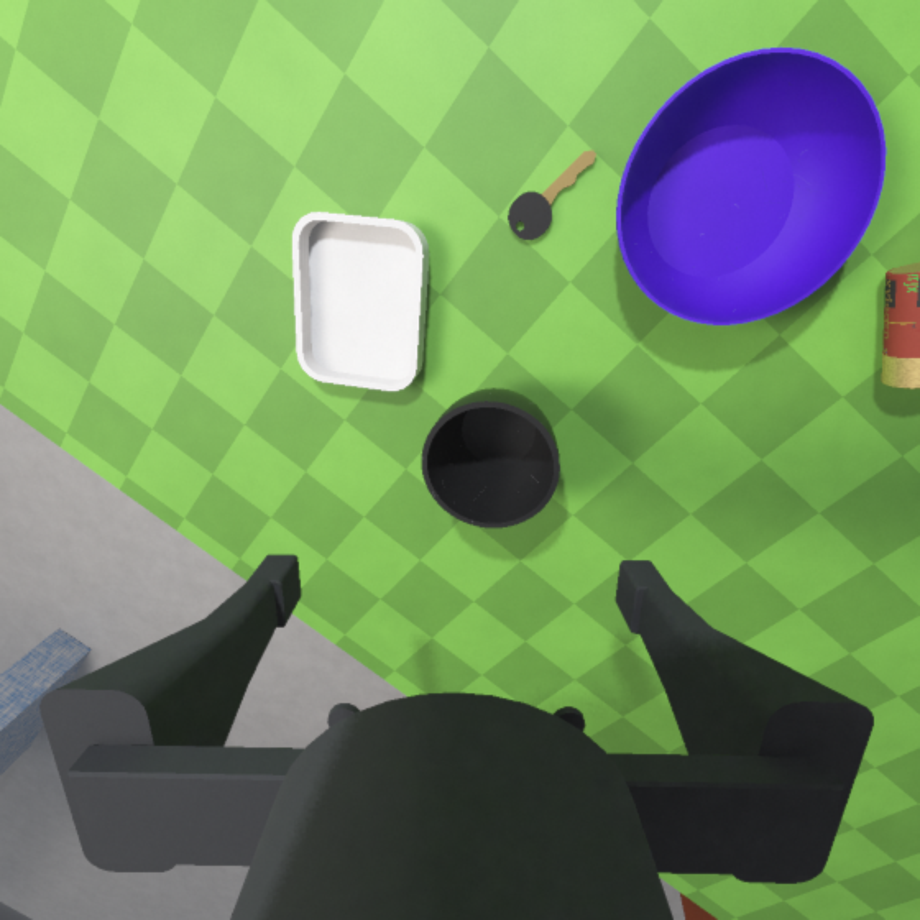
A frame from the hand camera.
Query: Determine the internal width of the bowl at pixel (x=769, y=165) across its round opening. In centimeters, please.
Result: Approx. 9.2 centimetres
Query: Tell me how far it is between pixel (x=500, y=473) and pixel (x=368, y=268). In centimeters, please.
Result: Approx. 12.9 centimetres
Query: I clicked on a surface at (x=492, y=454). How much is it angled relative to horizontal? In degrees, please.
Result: Approx. 1°
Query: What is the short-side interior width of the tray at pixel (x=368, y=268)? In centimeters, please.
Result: Approx. 5.9 centimetres
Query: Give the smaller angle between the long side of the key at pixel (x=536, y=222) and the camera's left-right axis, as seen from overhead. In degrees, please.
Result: Approx. 34°
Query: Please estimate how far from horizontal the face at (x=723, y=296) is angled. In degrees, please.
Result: Approx. 52°
